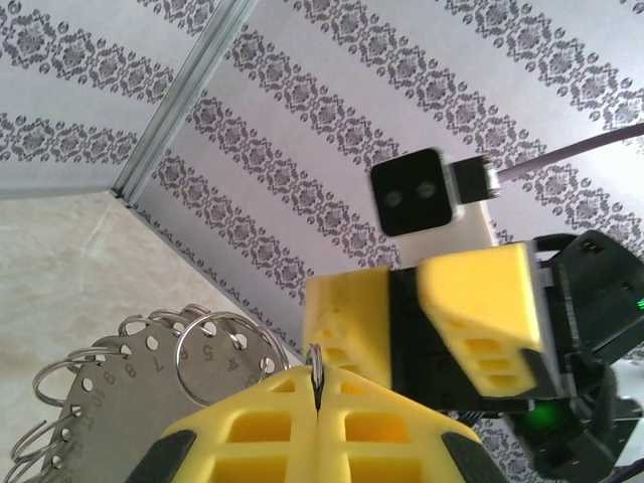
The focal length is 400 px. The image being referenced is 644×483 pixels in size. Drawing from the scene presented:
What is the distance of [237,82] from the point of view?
702 millimetres

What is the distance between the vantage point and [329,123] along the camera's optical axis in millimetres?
676

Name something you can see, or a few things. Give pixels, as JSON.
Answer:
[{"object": "keyring", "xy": [112, 404]}]

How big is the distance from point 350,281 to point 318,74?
594 millimetres

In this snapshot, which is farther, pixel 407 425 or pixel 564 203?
pixel 564 203

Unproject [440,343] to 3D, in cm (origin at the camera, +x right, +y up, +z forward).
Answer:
(5.7, -4.5, 18.2)

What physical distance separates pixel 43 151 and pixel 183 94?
0.820 ft

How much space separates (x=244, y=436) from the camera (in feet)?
0.237

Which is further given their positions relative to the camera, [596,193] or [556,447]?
[596,193]

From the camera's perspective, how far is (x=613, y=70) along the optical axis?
1.858 feet

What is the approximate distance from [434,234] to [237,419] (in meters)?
0.151

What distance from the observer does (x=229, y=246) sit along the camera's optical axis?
29.99 inches

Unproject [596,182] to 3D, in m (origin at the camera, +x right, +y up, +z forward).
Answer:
(0.428, 0.095, 0.597)

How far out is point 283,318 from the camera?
29.93 inches

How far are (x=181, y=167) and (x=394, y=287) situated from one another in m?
0.659

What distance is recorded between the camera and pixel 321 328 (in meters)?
0.139

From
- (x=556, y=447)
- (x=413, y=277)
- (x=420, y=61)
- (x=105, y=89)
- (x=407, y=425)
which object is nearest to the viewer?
(x=407, y=425)

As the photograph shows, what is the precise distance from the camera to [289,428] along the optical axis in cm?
7.1
